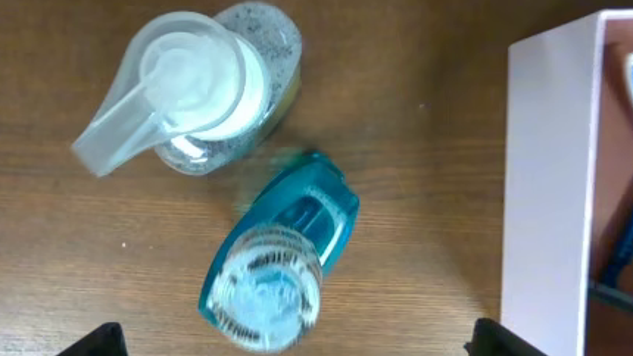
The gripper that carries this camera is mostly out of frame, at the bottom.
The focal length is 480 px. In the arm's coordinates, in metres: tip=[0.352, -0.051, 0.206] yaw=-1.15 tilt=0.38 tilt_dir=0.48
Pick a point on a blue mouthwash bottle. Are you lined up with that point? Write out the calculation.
Blue mouthwash bottle: pixel (280, 250)
Spot straight below the gripper: (303, 285)
Gap right in the image ≈ -0.007 m
Gap up in the image ≈ 0.010 m
Image right, in the arm's axes = (cos(yaw), sin(yaw)) = (cos(-1.15), sin(-1.15)) = (0.408, -0.913)
Image up, in the arm's axes = (-sin(yaw), cos(yaw)) = (0.913, 0.408)
Move = gap right × image right + gap up × image up = -0.007 × (0.408, -0.913) + 0.010 × (0.913, 0.408) = (0.006, 0.010) m
Goal = tip + move = (0.352, -0.051) + (0.006, 0.010) = (0.358, -0.041) m
Length of the move = √(0.006² + 0.010²) = 0.012 m
Lined up (within 0.02 m)? 0.012 < 0.02, so yes
